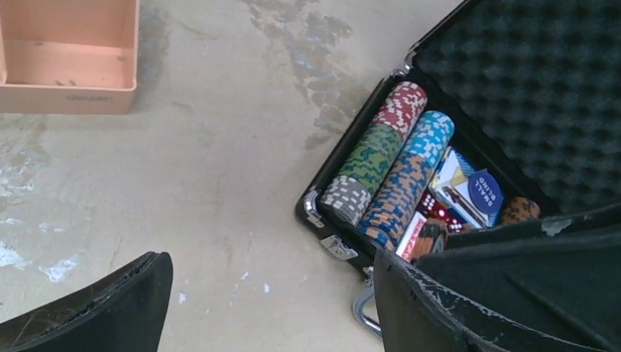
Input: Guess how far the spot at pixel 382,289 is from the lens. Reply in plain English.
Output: Maybe 13.5 centimeters.
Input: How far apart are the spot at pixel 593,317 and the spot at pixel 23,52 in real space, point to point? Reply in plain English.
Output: I'd say 38.6 centimeters.
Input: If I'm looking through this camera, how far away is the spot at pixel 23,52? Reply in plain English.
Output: Somewhere near 32.0 centimeters.
